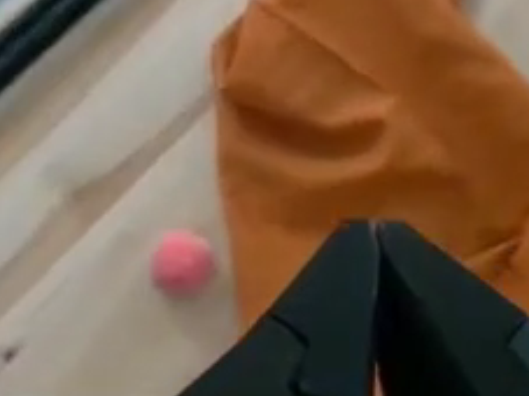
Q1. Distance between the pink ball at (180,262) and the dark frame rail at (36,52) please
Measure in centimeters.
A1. 16.0

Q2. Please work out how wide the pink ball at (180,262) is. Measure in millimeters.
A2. 34

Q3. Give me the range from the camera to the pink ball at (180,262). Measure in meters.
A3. 0.394

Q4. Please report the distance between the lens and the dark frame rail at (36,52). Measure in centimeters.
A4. 44.9

